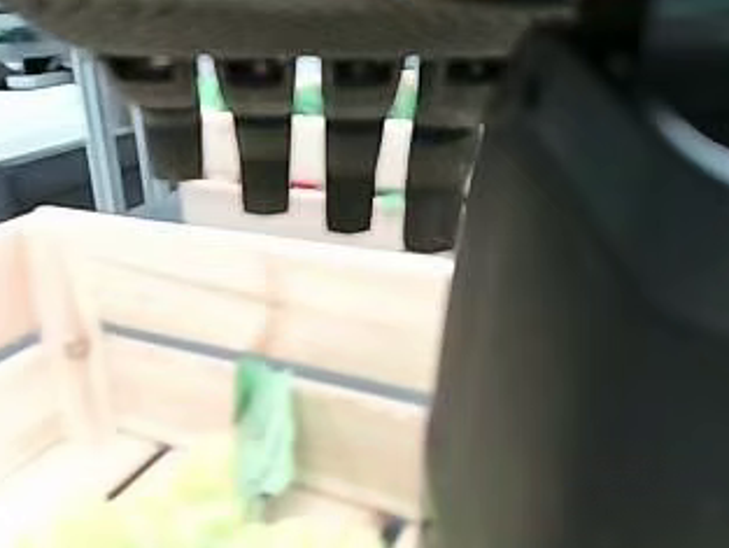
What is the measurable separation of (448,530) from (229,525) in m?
0.202

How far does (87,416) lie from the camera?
1.277 ft

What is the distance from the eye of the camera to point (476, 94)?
8.7 centimetres

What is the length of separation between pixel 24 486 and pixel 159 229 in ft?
0.500

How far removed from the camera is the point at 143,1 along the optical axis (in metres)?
0.063

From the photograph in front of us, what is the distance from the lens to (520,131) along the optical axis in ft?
0.202

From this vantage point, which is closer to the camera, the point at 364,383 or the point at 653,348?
the point at 653,348

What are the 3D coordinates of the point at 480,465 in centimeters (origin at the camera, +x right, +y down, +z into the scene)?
(1.1, 1.8, 6.9)

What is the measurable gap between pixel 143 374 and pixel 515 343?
0.351 meters

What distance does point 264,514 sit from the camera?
0.337 metres

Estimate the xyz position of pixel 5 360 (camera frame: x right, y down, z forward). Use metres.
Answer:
(-0.190, 0.045, 0.356)

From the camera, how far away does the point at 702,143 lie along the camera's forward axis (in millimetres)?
54

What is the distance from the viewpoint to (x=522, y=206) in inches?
2.43

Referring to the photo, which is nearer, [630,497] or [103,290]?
[630,497]

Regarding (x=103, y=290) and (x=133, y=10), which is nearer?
(x=133, y=10)

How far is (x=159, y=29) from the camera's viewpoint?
0.232ft

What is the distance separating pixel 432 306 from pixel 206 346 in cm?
12.9

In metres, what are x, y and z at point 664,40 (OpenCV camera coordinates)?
(0.023, -0.018, 0.056)

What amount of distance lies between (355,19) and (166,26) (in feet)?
0.064

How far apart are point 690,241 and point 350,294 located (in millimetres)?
266

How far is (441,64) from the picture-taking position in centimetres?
8.3
